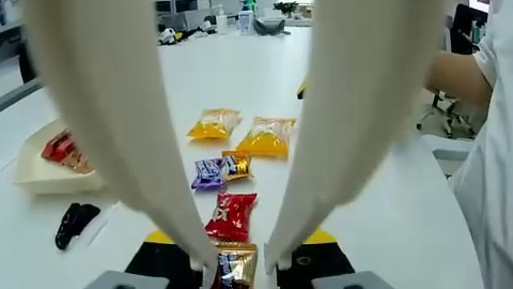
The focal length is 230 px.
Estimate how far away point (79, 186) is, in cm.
15.7
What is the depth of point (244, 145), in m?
0.224
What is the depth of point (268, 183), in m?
0.185
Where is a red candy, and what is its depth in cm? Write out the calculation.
Location: (231, 216)
Edge pixels: (213, 212), (249, 219)
Apparent size = √((249 − 213)² + (219 − 212)²) = 37 px
True size ≈ 2.5 cm
Depth = focal length × true size ÷ apparent size = 230 × 2.5 ÷ 37 = 15.5 cm
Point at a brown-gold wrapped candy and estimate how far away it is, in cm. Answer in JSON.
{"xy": [234, 276], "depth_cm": 10.6}
